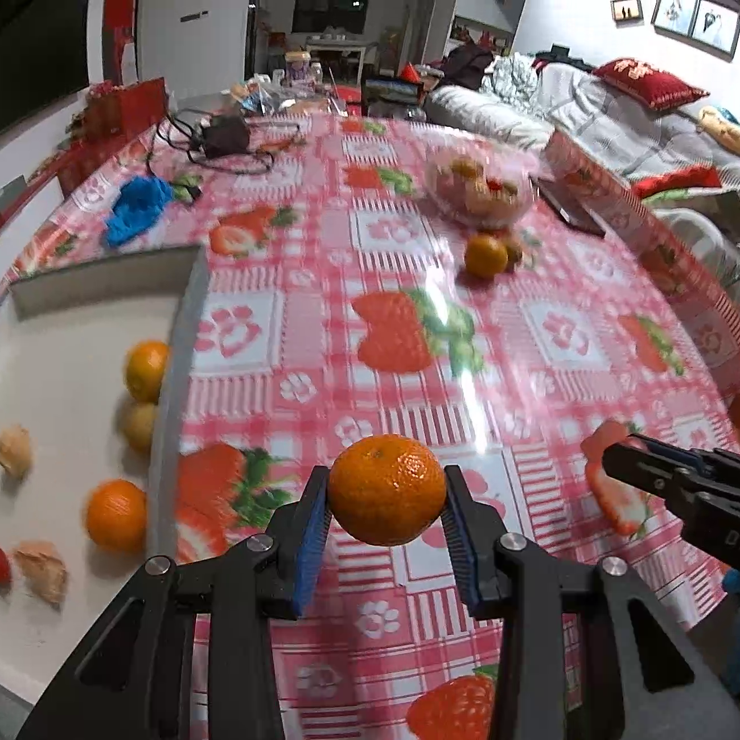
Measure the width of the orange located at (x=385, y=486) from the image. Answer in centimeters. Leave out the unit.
3.5
